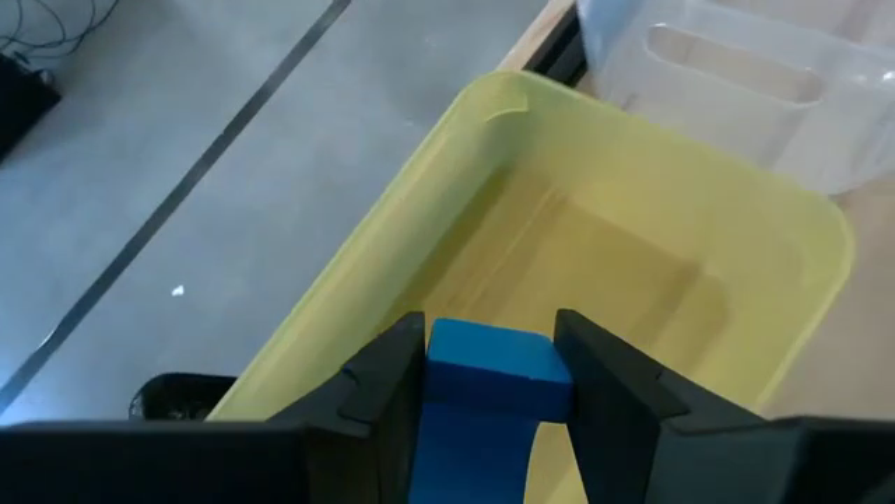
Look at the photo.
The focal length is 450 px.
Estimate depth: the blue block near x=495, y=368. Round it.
0.09 meters
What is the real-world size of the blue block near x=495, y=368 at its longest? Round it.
0.03 meters
